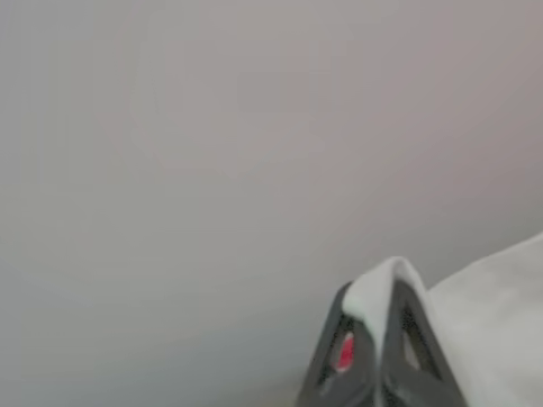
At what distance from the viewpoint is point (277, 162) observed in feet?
1.195

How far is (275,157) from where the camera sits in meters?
0.362

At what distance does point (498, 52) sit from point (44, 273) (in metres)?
0.347

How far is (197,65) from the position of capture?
328 mm

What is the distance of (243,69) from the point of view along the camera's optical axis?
12.88 inches

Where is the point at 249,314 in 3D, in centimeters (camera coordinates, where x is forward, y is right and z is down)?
(44.7, -1.7, 8.7)

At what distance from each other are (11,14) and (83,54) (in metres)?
0.038

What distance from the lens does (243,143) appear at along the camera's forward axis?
0.357 meters

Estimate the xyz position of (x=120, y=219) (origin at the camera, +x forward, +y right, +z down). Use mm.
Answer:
(397, -99, 11)

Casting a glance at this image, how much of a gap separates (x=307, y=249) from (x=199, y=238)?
7.6 centimetres

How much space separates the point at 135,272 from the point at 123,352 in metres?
0.092

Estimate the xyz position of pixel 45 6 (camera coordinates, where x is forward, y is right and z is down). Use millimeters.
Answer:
(309, -115, -102)

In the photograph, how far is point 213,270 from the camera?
42.1 centimetres

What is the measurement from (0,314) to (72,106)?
198 mm

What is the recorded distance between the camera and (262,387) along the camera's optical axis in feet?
1.621

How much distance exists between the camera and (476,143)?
0.348 meters

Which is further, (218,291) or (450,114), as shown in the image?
(218,291)

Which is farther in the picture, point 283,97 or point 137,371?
point 137,371

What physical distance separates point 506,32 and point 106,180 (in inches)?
10.44

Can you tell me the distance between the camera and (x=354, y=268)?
414mm
